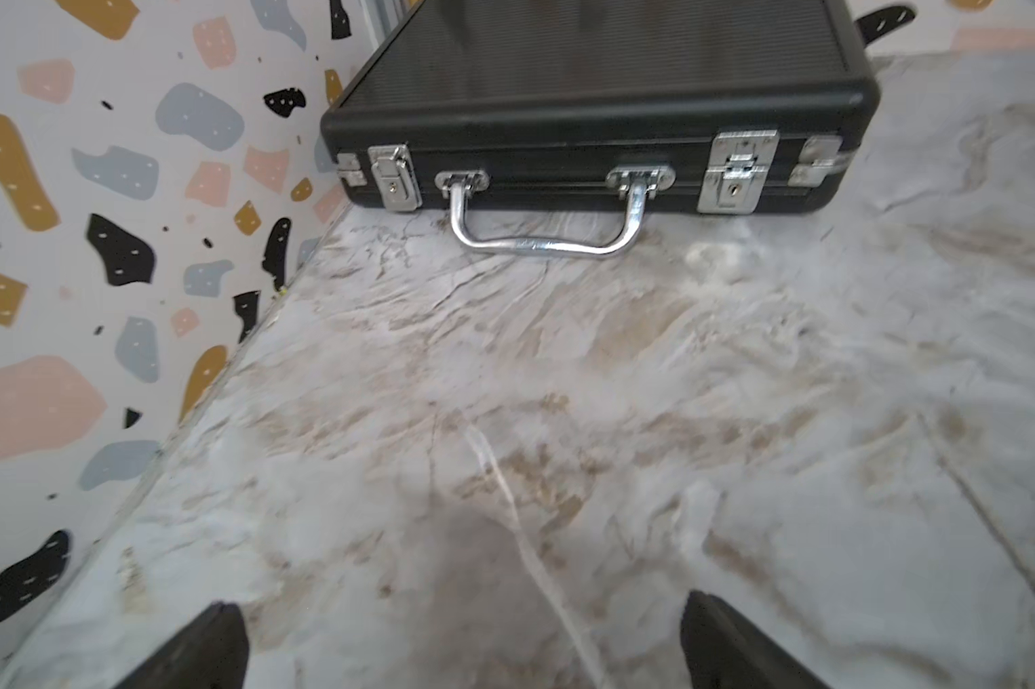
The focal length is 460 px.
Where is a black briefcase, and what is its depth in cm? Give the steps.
Location: (596, 82)
Endpoints: (331, 156), (870, 65)
Span in the image = √((870 − 331)² + (156 − 65)²) = 547 px
Actual span ≈ 28.6 cm
Depth = focal length × actual span ÷ span in the image = 460 × 28.6 ÷ 547 = 24.1 cm
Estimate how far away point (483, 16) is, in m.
0.334
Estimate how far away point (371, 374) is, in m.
0.243
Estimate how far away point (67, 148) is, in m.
0.240
